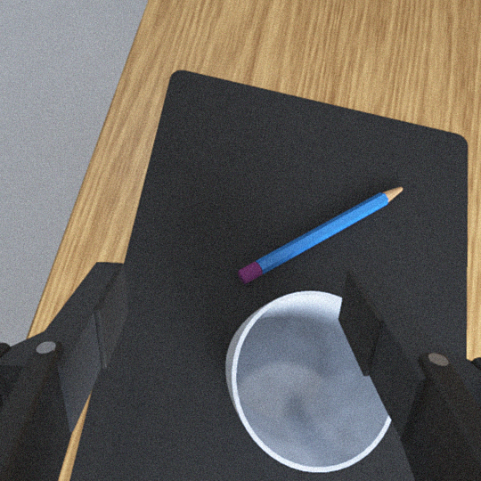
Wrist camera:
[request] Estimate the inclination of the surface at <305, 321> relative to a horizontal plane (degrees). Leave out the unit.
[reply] 81
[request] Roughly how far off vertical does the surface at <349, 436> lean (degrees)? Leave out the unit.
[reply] 3
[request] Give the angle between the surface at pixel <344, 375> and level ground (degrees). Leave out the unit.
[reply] 83
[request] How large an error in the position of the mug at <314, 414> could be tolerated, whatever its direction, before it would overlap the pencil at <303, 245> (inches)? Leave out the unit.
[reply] 1
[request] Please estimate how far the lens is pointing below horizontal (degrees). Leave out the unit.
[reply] 73
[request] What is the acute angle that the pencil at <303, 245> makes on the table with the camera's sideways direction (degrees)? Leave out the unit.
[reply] 30
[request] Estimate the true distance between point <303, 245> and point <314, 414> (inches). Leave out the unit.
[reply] 4
